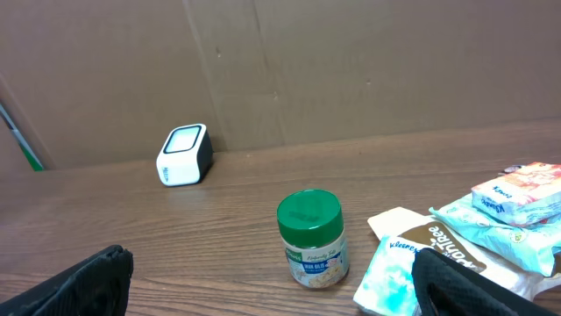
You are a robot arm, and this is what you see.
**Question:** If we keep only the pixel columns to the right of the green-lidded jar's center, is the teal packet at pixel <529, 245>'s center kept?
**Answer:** yes

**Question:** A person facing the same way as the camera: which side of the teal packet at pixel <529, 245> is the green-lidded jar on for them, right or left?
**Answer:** left

